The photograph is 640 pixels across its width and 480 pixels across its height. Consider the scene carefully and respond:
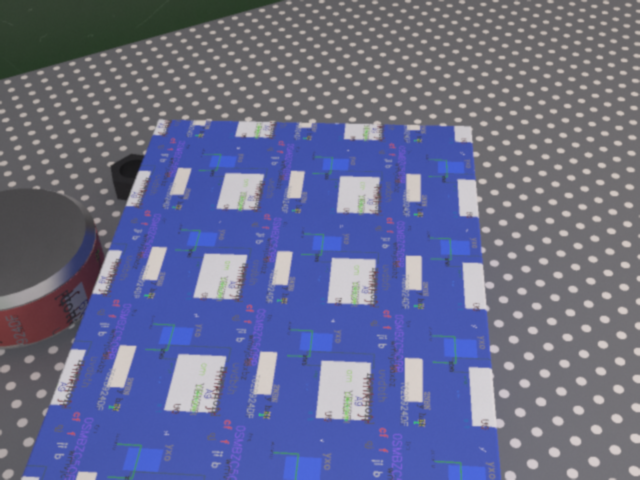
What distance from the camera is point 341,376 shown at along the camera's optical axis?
0.974ft

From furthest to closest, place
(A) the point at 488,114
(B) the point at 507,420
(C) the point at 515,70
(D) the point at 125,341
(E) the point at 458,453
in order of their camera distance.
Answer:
(C) the point at 515,70 > (A) the point at 488,114 > (B) the point at 507,420 > (D) the point at 125,341 > (E) the point at 458,453

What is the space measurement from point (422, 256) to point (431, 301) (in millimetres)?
25

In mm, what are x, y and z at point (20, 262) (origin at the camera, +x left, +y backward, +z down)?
(140, -385, 10)

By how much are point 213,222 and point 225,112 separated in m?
0.187

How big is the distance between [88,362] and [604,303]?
0.244m

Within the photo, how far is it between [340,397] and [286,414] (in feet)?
0.066

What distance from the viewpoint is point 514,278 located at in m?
0.416

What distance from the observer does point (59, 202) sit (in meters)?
0.416

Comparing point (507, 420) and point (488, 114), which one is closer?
point (507, 420)

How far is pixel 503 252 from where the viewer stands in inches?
16.91

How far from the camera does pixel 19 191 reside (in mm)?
423

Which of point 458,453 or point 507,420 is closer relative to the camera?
point 458,453

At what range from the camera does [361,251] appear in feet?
1.126

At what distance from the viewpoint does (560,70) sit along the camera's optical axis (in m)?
0.553

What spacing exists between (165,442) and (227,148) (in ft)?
0.536

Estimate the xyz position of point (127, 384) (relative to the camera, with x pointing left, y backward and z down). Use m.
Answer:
(0.069, -0.297, 0.052)

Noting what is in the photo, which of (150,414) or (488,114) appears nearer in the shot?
(150,414)

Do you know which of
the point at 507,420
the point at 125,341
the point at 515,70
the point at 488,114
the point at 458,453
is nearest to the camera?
the point at 458,453

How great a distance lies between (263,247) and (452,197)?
3.44 inches

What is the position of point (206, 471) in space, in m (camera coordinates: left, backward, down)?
(0.037, -0.271, 0.076)

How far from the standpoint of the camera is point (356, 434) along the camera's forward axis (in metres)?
0.279

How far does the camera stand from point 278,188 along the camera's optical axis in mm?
375
